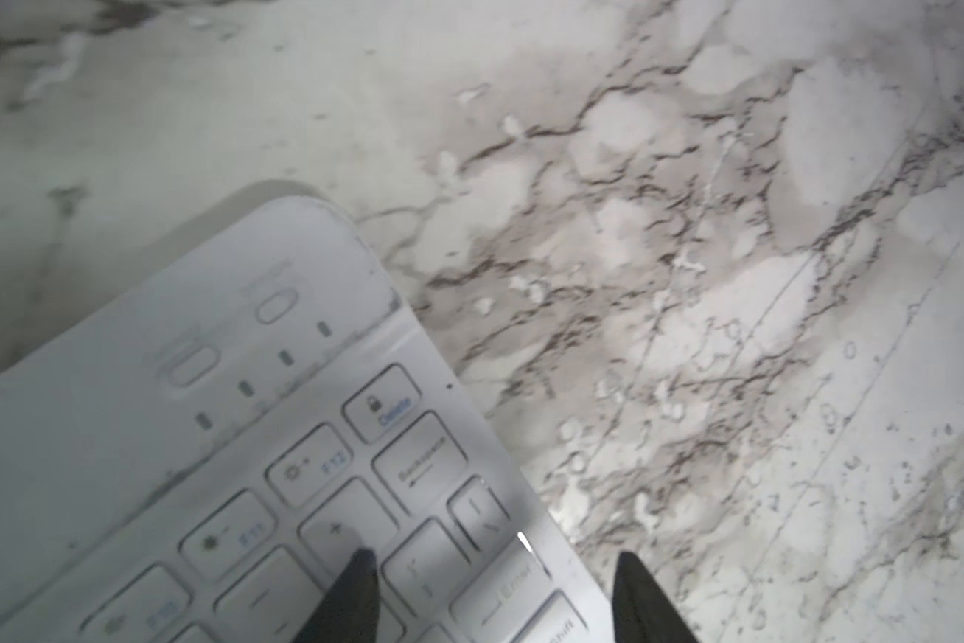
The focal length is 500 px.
> Which way is the white keypad near (239, 528) from the fingertips, left or right, and how far in cm? Format: JSON Count right as positive.
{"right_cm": -4.1}
> From the hand camera, give the white keypad near (239, 528)'s vertical offset from the gripper centerline. Measure in cm. Format: JSON Use signs: + is up.
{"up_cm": 2.0}
